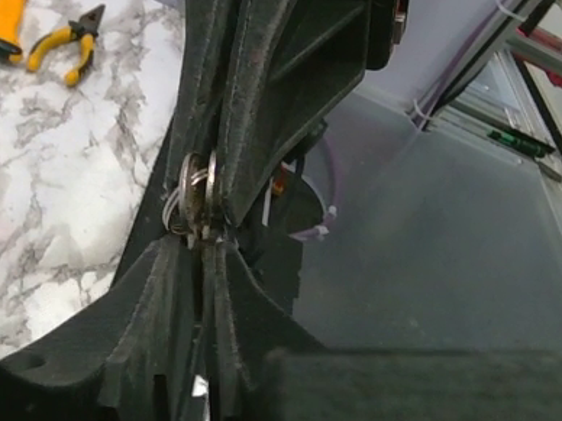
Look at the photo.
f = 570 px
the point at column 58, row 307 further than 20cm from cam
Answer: Yes
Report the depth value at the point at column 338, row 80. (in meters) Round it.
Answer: Approx. 0.18m
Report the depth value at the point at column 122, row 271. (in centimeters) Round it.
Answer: Approx. 44cm
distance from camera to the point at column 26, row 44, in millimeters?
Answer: Approx. 540mm
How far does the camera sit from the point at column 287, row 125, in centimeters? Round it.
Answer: Approx. 16cm
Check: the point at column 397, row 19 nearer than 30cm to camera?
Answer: Yes
